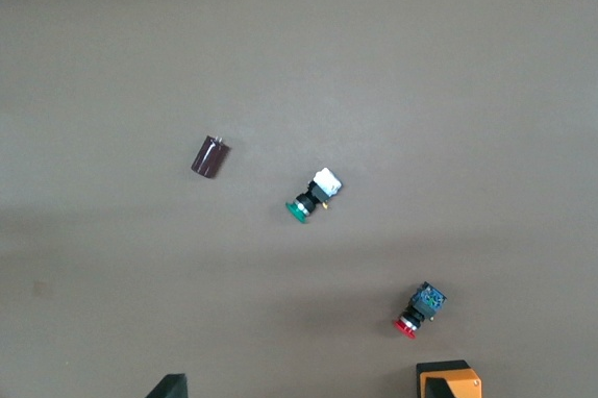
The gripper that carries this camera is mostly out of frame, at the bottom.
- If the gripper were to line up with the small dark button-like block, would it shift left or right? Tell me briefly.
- Should be left.
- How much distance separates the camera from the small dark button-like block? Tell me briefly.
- It's roughly 54.0cm from the lens.
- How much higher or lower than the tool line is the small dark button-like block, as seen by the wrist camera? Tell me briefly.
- Move 13.3cm up.
